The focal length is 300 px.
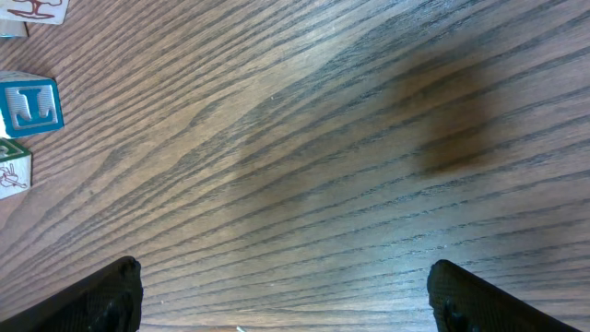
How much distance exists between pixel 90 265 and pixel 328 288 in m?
0.189

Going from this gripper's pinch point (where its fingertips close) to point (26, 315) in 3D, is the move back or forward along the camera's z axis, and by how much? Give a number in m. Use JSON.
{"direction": "back", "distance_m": 0.036}

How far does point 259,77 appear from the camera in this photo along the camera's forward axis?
13.0 cm

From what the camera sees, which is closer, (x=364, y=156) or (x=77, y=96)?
(x=364, y=156)

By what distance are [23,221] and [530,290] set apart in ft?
1.107

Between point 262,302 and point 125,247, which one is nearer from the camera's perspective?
point 262,302

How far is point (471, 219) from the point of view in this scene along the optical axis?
0.391ft

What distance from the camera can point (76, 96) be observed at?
0.171m

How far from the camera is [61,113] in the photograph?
6.99 inches

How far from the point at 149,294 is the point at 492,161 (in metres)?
0.226

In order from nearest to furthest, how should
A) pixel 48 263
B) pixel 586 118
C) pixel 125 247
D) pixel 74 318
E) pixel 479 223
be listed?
pixel 74 318 → pixel 586 118 → pixel 479 223 → pixel 125 247 → pixel 48 263

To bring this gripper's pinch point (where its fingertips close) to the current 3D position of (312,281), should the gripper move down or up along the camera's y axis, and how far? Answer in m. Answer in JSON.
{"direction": "down", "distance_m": 0.027}

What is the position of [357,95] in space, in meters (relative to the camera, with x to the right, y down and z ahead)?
(0.026, -0.027, 0.118)

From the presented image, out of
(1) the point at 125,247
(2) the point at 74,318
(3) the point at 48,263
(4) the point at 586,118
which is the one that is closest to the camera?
(2) the point at 74,318

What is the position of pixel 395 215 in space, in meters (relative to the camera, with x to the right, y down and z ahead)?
(0.045, 0.022, 0.130)

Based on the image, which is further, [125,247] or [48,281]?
[48,281]

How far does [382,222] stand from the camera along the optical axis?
0.436 feet

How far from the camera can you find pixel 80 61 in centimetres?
16.1

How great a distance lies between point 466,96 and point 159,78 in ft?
0.447

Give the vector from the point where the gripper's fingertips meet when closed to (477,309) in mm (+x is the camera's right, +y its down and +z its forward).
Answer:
(46, 1, -21)

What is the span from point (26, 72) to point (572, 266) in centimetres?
28.9

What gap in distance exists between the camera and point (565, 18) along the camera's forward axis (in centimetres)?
9.0

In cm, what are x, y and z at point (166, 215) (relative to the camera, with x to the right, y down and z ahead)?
(-7.6, 3.1, 17.9)

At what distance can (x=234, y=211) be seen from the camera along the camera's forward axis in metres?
0.160

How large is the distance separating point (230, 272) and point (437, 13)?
0.163m

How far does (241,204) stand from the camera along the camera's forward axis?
0.514 feet

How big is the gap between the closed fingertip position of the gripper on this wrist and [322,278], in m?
0.067
